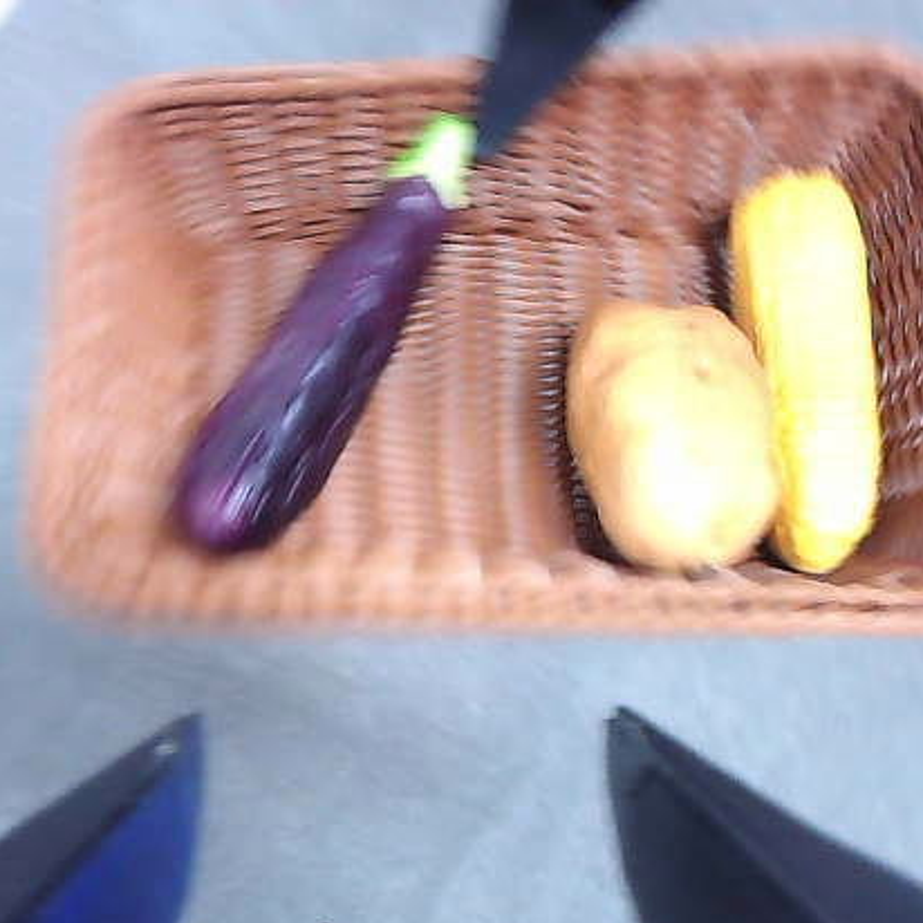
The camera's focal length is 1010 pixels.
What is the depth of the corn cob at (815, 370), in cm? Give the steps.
Physical size ≈ 3.9 cm
Edge pixels: (767, 375), (877, 365)
Size in pixels = √((877 - 767)² + (375 - 365)²) = 110 px
Distance = focal length × physical size / size in pixels = 1010 × 3.9 / 110 = 35.8 cm
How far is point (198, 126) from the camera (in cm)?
38.6
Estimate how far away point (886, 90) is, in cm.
36.0
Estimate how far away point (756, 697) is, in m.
0.448
